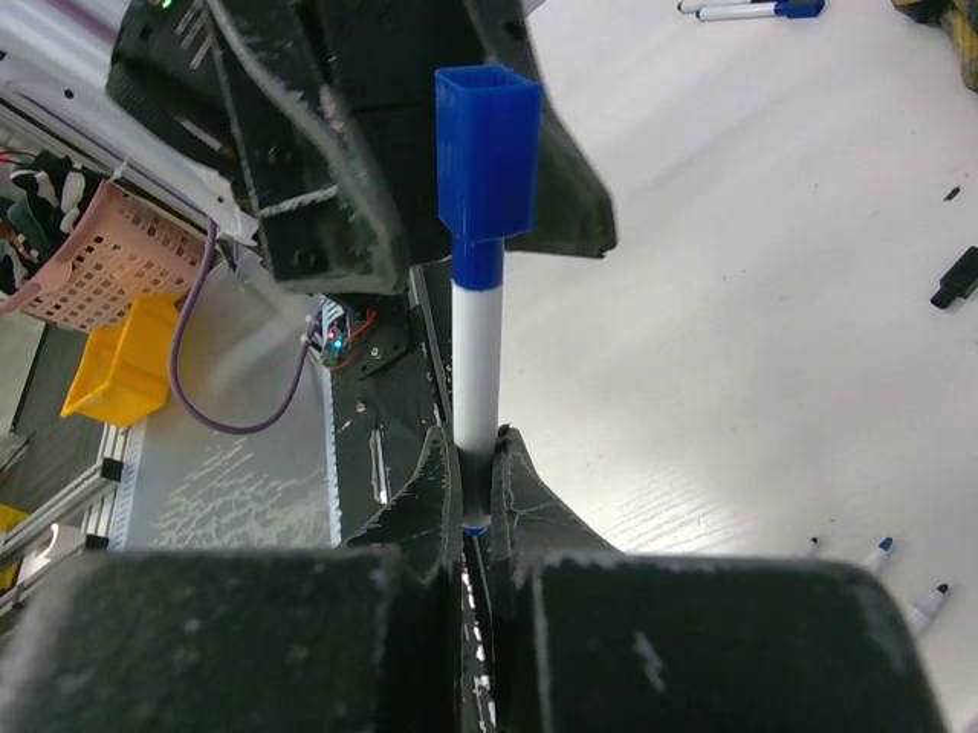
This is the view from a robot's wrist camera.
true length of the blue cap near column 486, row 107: 3.5cm
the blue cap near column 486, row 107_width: 1.6cm
